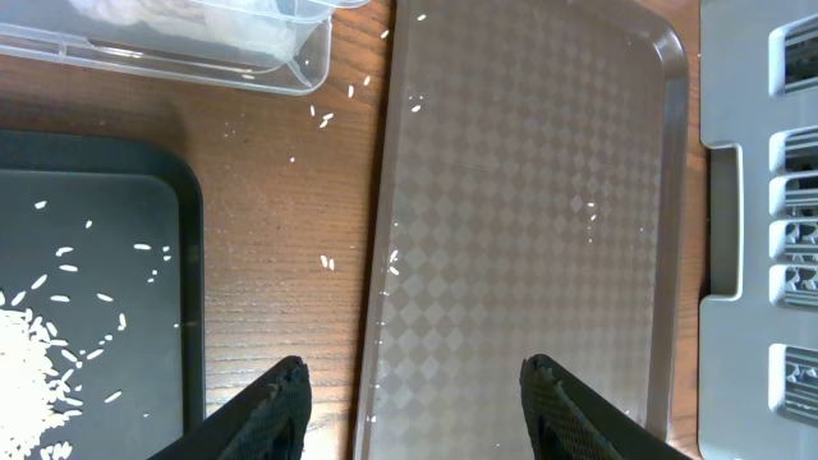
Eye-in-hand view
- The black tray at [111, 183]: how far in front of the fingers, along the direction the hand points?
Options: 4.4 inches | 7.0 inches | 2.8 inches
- 4.4 inches
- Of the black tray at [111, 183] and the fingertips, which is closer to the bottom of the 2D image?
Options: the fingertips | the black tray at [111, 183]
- the fingertips
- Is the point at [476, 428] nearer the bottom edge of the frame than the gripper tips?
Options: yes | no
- yes
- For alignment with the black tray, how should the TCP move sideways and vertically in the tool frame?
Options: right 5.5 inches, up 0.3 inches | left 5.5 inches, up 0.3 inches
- left 5.5 inches, up 0.3 inches
